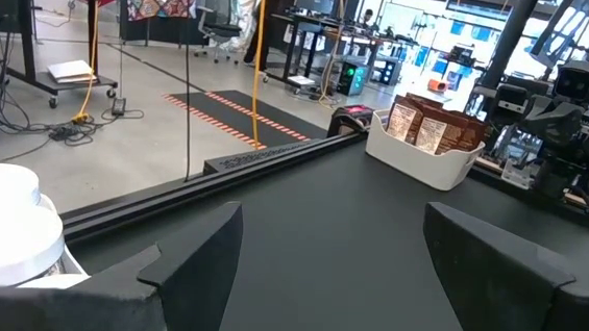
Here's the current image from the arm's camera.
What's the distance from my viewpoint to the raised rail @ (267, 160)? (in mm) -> 508 millimetres
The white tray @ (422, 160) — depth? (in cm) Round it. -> 59 centimetres
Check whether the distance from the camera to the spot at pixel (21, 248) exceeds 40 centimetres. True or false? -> false
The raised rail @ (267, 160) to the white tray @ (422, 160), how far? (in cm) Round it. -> 28 centimetres
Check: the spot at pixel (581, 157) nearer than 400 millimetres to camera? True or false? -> false
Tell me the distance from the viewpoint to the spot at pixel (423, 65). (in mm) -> 4620 millimetres
